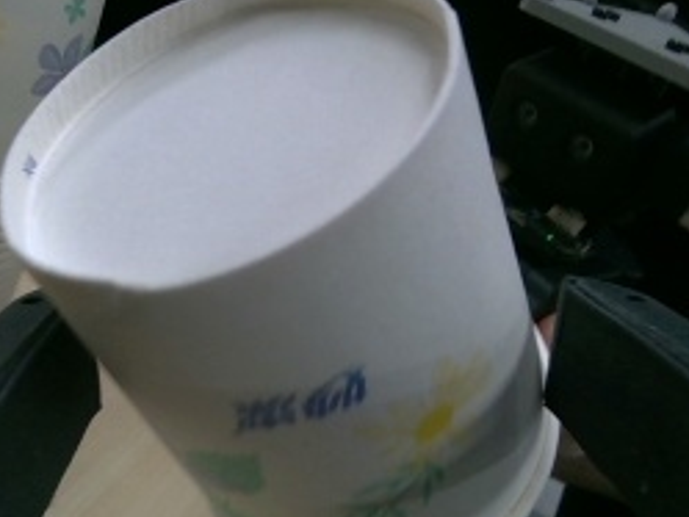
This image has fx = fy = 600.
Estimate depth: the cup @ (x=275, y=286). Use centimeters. 5.8 cm.
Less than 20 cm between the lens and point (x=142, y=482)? No.
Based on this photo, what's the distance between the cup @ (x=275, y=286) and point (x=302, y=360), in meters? 0.010 m.
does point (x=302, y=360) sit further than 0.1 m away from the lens No.
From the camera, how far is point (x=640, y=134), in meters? 0.155 m.
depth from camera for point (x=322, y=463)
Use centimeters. 7.4 cm.
